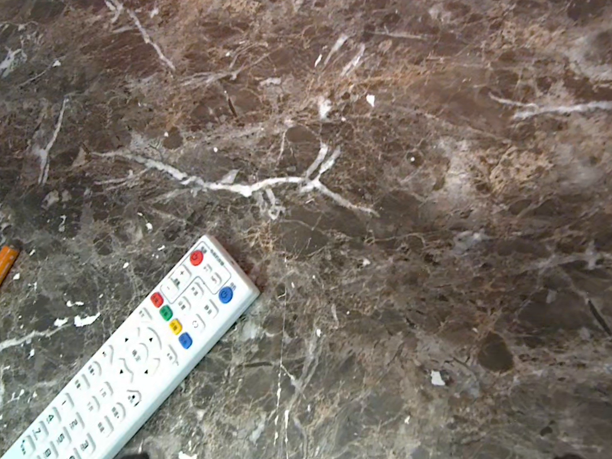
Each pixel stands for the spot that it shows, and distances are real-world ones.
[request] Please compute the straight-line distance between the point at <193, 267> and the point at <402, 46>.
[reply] 0.181 metres
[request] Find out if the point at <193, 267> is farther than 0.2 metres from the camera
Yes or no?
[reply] Yes
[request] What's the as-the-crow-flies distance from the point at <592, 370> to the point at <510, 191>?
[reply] 0.089 metres
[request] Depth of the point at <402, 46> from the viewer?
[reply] 0.251 metres
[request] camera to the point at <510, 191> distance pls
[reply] 0.201 metres
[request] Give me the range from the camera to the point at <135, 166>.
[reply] 0.308 metres
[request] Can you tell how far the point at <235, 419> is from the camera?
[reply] 0.224 metres
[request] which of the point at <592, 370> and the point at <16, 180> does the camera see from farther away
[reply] The point at <16, 180>
